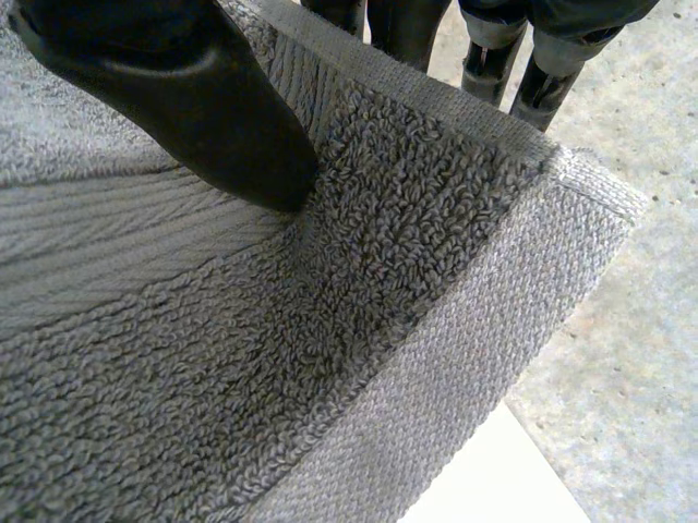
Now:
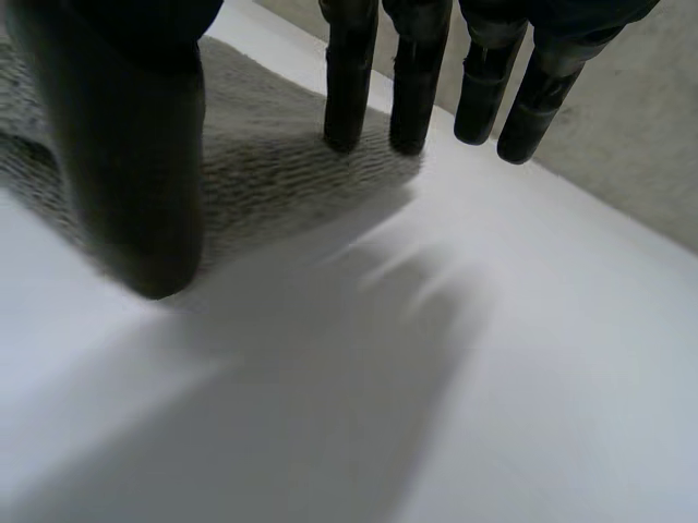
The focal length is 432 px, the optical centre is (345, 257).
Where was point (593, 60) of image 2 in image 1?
[482, 122]
